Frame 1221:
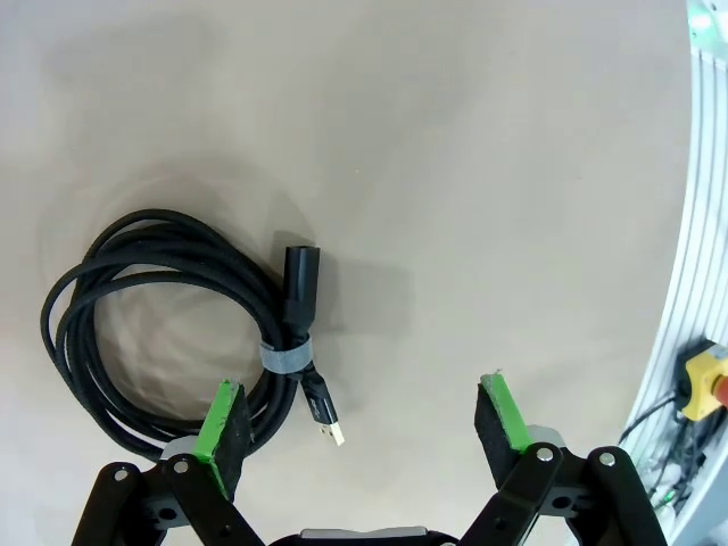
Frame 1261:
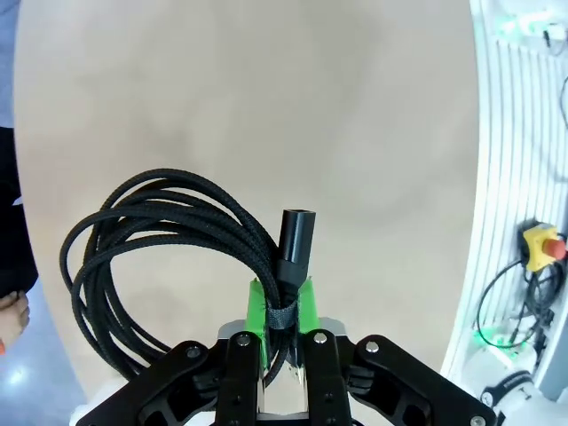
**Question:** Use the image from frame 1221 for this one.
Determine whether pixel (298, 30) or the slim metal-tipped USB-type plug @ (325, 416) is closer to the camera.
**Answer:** pixel (298, 30)

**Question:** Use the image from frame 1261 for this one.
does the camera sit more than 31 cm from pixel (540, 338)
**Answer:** yes

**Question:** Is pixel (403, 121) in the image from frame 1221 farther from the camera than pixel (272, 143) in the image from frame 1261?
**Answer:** no

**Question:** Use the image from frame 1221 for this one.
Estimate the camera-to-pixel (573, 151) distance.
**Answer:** 17.0 cm

